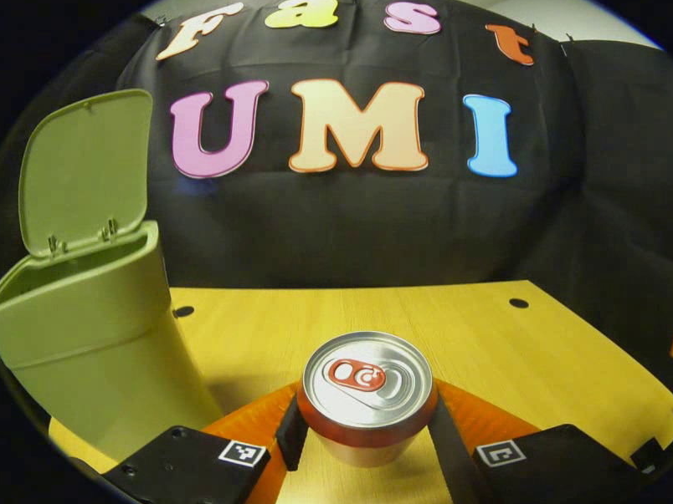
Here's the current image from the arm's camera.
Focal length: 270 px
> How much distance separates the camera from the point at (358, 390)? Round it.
~0.10 m
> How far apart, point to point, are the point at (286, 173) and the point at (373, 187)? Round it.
~0.23 m
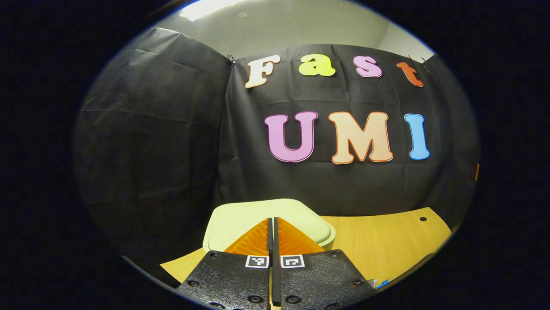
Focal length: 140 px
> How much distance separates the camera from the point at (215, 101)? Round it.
~0.87 m
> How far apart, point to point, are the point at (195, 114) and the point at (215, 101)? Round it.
~0.23 m
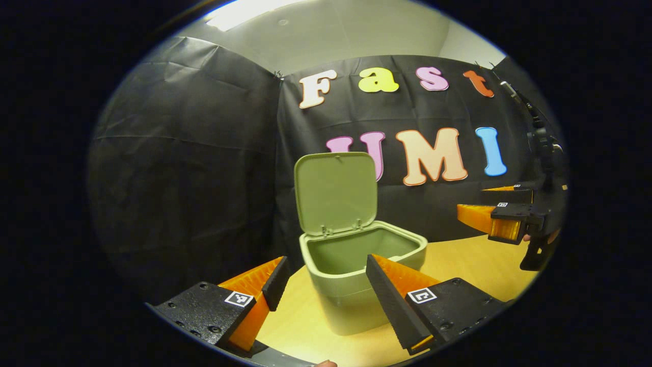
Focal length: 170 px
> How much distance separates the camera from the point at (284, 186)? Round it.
~1.05 m
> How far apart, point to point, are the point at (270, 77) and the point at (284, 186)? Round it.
~0.96 m
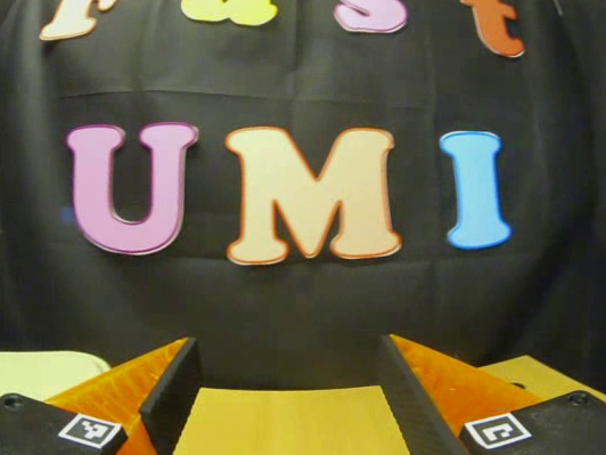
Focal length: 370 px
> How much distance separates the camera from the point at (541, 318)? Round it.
~0.69 m
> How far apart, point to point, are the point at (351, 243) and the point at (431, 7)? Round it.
~0.64 m
